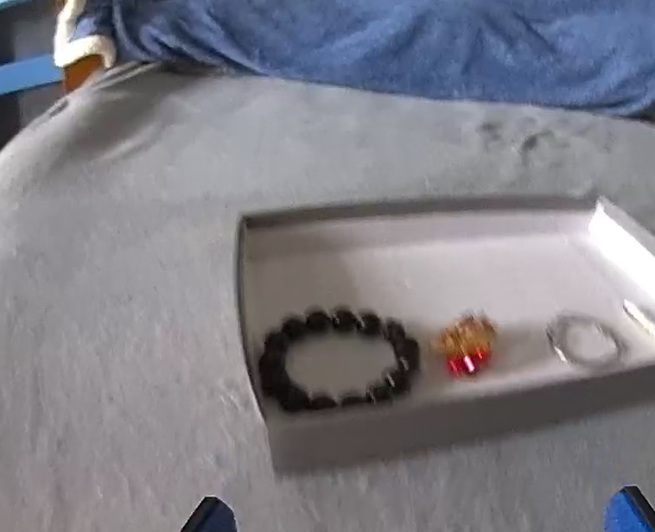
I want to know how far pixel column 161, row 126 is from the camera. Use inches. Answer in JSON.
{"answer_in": 25.5}
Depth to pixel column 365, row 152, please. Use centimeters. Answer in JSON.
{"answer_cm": 56.6}
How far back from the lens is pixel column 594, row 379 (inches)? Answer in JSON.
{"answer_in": 8.8}
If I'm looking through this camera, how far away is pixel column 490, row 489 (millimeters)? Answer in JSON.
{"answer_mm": 212}
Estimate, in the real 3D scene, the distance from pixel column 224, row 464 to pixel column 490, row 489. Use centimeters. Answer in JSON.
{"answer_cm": 12.2}
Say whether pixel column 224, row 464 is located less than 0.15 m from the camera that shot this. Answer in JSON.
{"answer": false}
